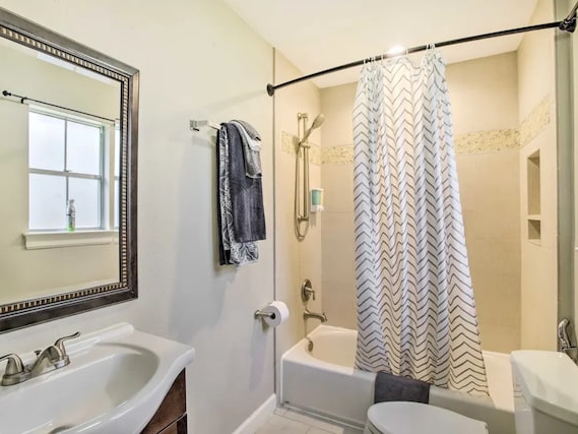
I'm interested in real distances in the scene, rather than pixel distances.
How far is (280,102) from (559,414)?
2.11 metres

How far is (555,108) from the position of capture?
150 cm

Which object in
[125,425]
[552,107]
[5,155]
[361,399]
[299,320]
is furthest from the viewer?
[299,320]

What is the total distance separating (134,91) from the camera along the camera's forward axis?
3.82ft

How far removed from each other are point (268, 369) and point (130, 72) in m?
1.89

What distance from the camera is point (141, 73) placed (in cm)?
121

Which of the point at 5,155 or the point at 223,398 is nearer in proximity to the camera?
the point at 5,155

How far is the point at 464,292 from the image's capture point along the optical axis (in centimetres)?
164

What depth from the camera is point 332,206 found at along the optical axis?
9.23ft

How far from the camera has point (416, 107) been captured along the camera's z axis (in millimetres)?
1766

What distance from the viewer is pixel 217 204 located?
1.55m

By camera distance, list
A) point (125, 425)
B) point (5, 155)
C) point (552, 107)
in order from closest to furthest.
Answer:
point (125, 425) < point (5, 155) < point (552, 107)

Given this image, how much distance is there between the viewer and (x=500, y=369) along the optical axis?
2.09m

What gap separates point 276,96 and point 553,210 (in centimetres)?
175

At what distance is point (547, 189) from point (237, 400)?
6.82 feet

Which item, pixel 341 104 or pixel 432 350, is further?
pixel 341 104

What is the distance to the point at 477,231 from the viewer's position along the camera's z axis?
7.78ft

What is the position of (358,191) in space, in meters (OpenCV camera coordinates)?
(0.42, -0.16, 1.85)

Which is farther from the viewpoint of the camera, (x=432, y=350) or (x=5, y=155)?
(x=432, y=350)

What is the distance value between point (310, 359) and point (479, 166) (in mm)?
1934

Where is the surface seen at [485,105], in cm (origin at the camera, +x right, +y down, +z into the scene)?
(148, -85, 233)

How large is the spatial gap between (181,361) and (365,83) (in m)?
1.78

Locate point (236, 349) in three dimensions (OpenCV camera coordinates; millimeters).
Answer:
(-307, 761, 1728)
